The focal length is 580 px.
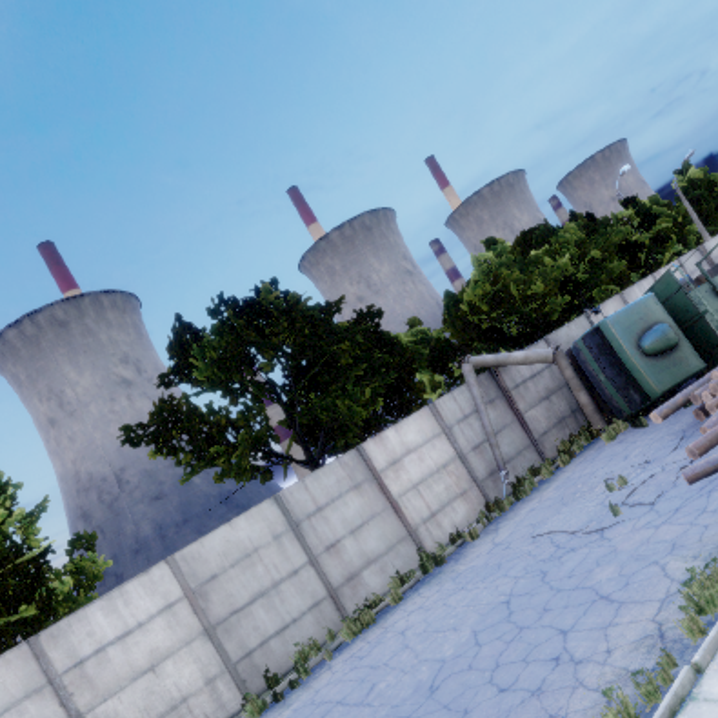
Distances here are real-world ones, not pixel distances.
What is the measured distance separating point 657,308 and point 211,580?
14.4 metres

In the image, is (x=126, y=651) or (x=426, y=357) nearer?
(x=126, y=651)

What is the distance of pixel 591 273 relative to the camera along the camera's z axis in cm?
2640

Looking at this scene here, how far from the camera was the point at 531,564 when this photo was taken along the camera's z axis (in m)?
11.1

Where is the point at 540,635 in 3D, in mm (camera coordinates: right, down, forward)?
(2693, 4102, 8160)

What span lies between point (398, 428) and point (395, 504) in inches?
90.9

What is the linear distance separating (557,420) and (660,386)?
4.06m

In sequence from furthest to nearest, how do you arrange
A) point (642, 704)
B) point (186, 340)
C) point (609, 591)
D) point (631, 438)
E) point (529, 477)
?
point (186, 340), point (529, 477), point (631, 438), point (609, 591), point (642, 704)

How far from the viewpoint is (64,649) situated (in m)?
11.4

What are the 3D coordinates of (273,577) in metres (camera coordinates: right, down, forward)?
(-2.04, 5.30, 13.67)

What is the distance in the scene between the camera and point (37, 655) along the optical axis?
36.4ft

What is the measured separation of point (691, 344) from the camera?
17.8 meters

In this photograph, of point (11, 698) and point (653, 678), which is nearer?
point (653, 678)

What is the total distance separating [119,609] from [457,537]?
8443mm

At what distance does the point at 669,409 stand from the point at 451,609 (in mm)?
7294

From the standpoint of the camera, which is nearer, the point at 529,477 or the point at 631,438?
the point at 631,438

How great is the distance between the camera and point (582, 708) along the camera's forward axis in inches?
239

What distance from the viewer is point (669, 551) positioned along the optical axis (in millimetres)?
8443

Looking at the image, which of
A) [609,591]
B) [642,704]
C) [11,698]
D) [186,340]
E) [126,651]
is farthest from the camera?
[186,340]

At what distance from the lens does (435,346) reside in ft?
87.0

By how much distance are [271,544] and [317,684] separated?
360 centimetres

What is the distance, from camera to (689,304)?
55.7ft

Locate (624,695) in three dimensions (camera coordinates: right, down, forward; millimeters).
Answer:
(2878, 3652, 5887)
